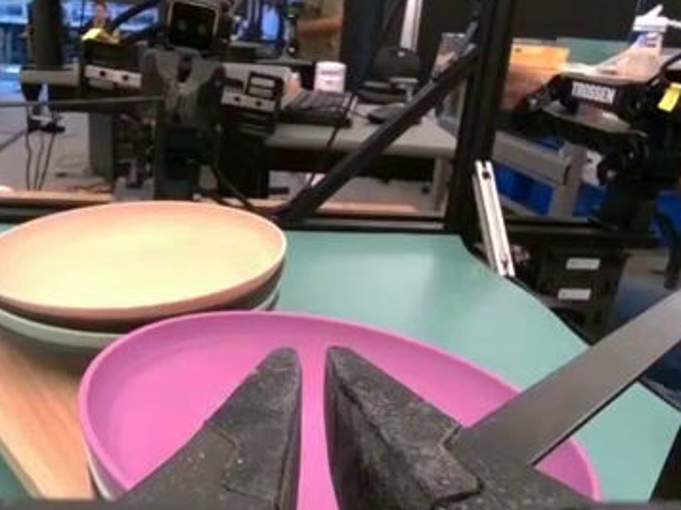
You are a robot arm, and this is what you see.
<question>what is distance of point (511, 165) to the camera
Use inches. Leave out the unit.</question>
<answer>108.3</answer>
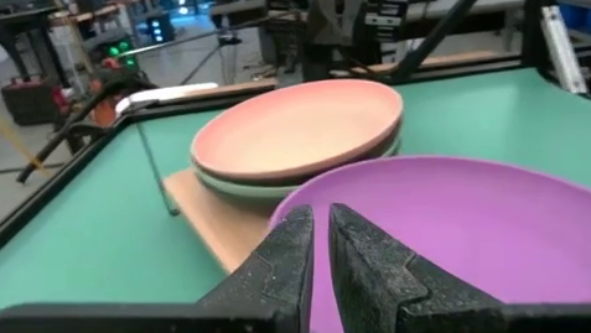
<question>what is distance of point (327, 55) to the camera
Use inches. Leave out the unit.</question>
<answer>26.9</answer>
